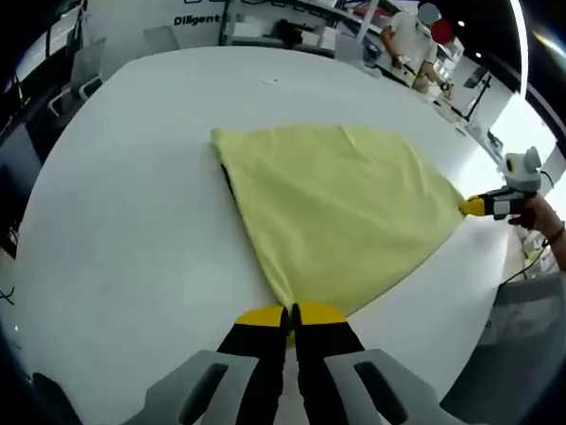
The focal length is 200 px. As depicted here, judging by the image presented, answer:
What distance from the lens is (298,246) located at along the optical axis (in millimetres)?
146

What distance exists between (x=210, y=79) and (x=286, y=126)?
0.24 m

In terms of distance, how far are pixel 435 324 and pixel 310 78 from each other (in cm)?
56.7

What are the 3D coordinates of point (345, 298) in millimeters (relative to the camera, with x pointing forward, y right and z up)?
(129, 44, -62)

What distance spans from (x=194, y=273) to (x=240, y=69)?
489mm

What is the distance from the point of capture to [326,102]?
34.9 cm

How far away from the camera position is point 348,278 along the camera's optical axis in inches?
5.41

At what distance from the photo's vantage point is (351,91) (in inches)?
18.24

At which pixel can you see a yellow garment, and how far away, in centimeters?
[335,211], 17.1 centimeters

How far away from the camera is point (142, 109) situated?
23.6 centimetres

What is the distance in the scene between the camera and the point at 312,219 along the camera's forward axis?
162mm

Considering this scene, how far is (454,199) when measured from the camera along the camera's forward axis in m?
0.25

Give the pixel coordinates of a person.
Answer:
[411, 45]

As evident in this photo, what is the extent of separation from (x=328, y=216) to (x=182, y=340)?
0.15 metres

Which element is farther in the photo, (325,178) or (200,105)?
(200,105)

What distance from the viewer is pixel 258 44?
1514mm

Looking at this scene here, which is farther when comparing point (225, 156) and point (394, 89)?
point (394, 89)

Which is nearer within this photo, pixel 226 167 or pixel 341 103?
pixel 226 167

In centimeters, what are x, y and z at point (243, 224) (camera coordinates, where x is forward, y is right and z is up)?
(15.6, -3.1, -0.9)

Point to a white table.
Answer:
(109, 234)
